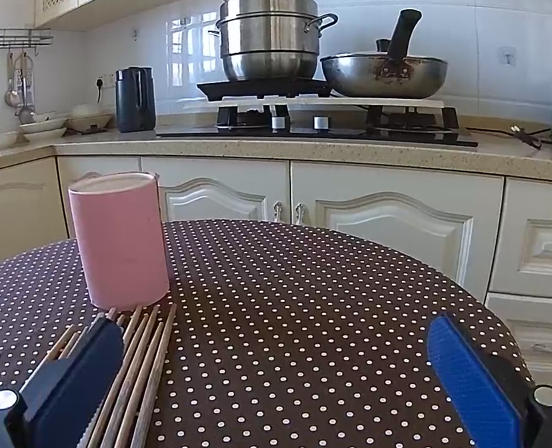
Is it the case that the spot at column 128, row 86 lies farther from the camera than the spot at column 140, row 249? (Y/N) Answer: Y.
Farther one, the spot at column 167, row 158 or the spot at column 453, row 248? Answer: Checking the spot at column 167, row 158 against the spot at column 453, row 248, the farther from the camera turns out to be the spot at column 167, row 158.
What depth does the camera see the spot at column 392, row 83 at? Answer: From where the picture was taken, the spot at column 392, row 83 is about 75.3 cm away.
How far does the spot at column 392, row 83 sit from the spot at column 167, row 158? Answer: From the spot at column 167, row 158 to the spot at column 392, row 83 it is 54.1 cm.
